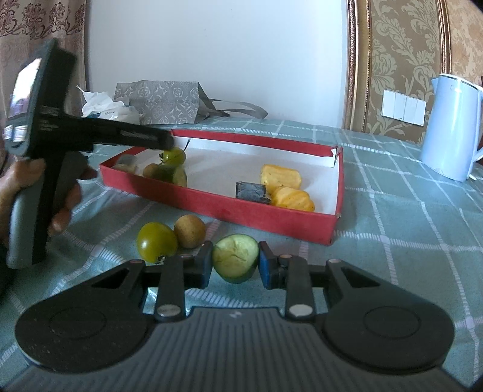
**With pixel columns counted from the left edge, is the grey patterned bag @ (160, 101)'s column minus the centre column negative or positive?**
negative

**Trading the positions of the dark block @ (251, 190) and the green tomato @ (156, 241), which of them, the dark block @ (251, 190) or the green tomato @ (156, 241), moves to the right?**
the green tomato

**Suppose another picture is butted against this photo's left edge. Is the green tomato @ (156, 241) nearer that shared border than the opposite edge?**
yes

